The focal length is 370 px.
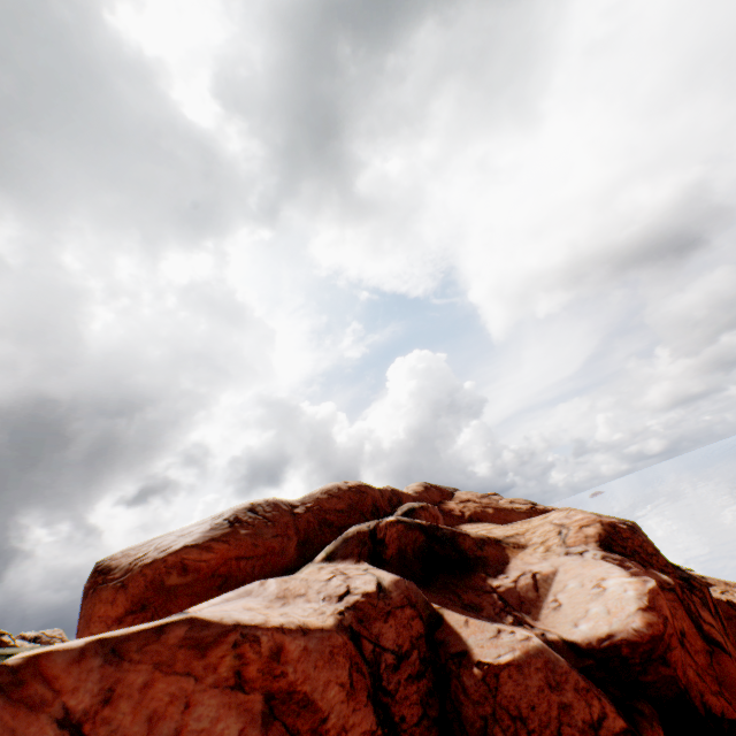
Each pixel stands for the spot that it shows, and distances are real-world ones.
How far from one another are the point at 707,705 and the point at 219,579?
22.2 m

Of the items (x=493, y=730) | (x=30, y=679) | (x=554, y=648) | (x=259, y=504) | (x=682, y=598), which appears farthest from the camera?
(x=259, y=504)

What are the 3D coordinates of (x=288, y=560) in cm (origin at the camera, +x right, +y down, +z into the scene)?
(-513, 1237, 2364)

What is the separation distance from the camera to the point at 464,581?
19.5 m

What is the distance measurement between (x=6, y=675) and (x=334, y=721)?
28.7 ft

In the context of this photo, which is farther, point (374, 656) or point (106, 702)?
point (374, 656)

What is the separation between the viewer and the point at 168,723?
9.68 meters

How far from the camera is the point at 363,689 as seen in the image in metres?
12.6

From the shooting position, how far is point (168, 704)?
9.97 meters

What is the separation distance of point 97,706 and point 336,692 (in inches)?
262

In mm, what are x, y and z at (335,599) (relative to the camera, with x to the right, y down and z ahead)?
(-1390, 9829, 15609)

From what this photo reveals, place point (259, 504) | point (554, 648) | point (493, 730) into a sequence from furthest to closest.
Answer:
point (259, 504) → point (554, 648) → point (493, 730)

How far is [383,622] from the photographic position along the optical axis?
49.1 feet

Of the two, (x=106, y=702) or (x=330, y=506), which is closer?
(x=106, y=702)

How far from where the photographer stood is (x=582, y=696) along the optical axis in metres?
12.4

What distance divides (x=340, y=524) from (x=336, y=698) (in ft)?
48.6

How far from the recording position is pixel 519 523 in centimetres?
2856

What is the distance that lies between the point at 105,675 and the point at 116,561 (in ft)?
49.9

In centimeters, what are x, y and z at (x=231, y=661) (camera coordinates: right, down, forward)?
(-420, 905, 1134)

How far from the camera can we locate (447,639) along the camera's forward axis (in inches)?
583

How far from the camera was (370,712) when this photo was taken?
12266 mm

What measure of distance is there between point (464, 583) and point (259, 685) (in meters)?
11.8

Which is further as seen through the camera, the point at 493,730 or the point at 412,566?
the point at 412,566
